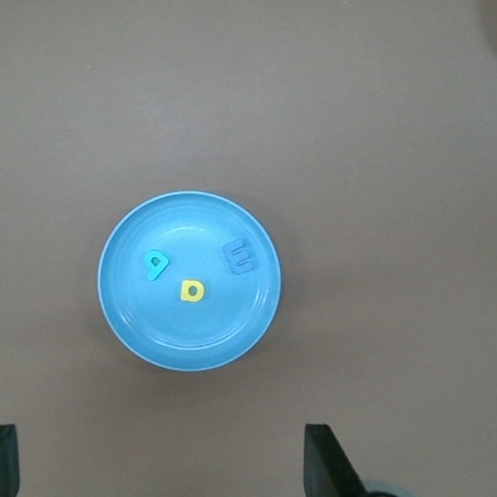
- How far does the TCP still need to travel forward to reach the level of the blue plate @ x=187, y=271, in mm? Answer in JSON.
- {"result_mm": 380}
